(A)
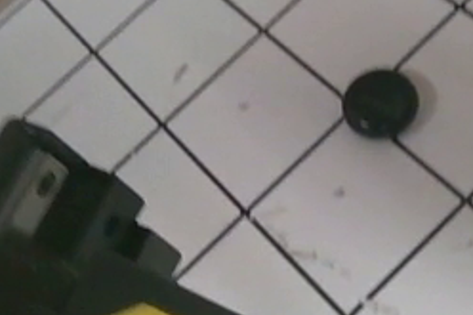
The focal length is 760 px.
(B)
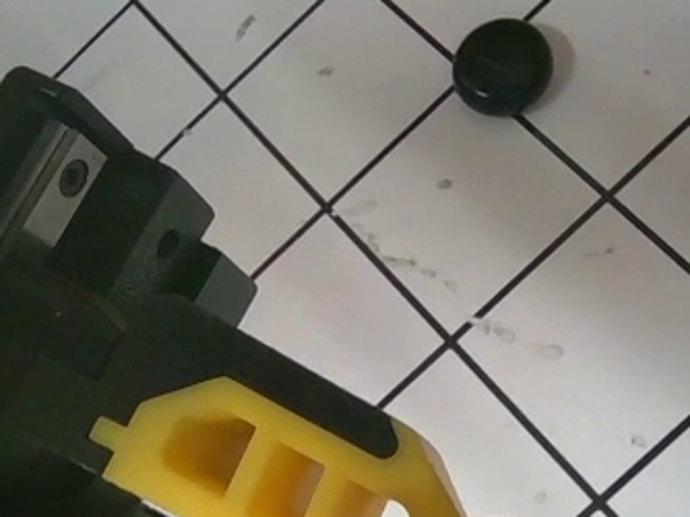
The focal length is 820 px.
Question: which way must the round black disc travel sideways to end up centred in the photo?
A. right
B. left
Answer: B

